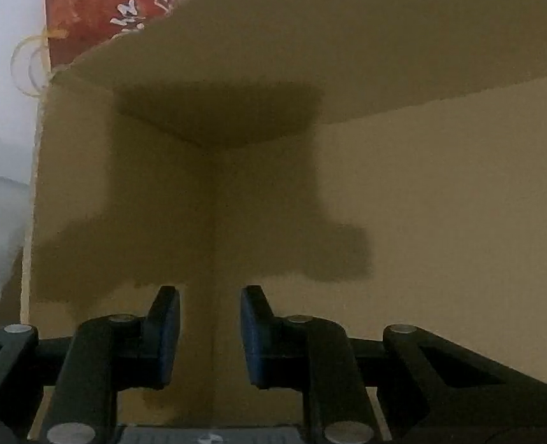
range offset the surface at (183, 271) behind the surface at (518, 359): 6.6 cm.
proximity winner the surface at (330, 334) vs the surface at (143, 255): The surface at (330, 334).
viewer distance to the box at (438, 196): 18.5 cm.
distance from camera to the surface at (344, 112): 20.4 cm.
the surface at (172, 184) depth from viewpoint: 22.2 cm.
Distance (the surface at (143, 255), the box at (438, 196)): 12.7 cm.
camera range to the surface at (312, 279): 20.7 cm.
